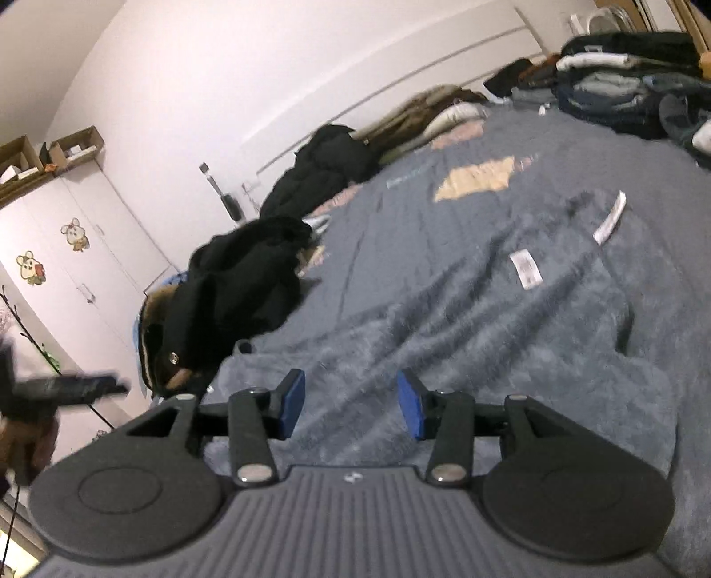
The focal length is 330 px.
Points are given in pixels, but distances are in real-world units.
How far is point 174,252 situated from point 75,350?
1.107 meters

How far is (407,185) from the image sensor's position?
89.5 centimetres

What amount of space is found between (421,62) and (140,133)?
1.872 m

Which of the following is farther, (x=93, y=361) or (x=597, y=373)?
(x=93, y=361)

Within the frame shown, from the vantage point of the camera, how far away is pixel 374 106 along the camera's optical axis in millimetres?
1454

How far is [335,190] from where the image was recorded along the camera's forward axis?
1.343 meters

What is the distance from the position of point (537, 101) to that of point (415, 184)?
1.776 feet

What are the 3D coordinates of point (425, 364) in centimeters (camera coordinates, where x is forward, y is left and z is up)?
(31.4, -7.2, -6.6)

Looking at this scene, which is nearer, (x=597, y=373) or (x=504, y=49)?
(x=597, y=373)

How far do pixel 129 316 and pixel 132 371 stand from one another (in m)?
0.377

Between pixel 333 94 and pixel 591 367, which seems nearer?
pixel 591 367

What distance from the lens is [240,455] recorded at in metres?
0.063

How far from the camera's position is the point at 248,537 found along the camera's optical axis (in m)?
0.039

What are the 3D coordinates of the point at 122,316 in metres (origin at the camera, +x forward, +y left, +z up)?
(1.818, 1.535, -0.129)

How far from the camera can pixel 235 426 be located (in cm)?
7.4

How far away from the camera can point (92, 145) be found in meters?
1.765

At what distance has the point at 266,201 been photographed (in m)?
1.586

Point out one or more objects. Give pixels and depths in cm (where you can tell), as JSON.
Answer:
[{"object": "white wardrobe", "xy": [66, 266]}, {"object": "headboard", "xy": [400, 73], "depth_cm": 134.6}]
